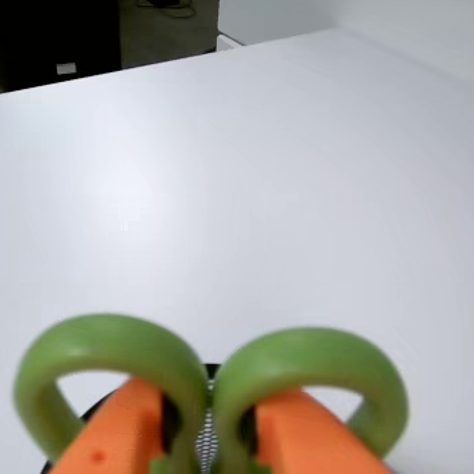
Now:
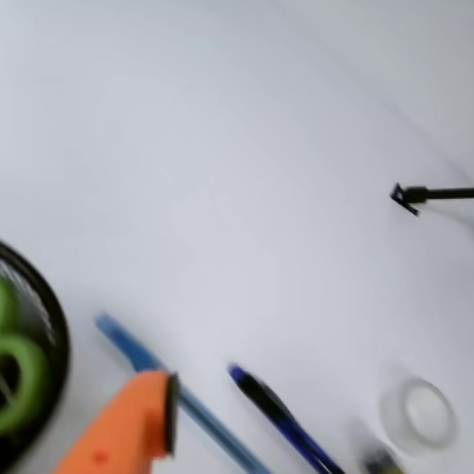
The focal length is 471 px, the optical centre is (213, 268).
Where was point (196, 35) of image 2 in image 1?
[382, 142]
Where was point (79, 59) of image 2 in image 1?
[279, 189]
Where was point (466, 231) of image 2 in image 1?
out of view
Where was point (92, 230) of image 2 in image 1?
hidden
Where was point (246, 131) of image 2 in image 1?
[459, 224]
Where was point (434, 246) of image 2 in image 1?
out of view
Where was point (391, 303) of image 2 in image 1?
out of view
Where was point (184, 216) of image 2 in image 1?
[413, 326]
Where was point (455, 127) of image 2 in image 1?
out of view
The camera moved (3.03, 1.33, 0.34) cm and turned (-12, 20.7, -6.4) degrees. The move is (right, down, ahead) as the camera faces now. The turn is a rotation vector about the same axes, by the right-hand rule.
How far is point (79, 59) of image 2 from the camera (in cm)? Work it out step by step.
In image 1: (279, 189)
Lens distortion: small
With the camera's turn undone = (279, 189) rotated by (12, -20.7, 6.4) degrees = (120, 78)
Shift in x = 120 - 79 = 41 px
Pixels from centre = 120 - 213 = -93 px
Depth = (focal length * move right - pixels from centre * move ahead) / shift = (471 * 3.03 - (-93) * 0.34) / 41 = (1427.13 - (-31.62)) / 41 = 1458.75 / 41 = 35.6 cm
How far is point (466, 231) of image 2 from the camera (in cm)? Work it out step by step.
In image 1: out of view, so can't triangulate
Estimated depth ~ 46.3 cm
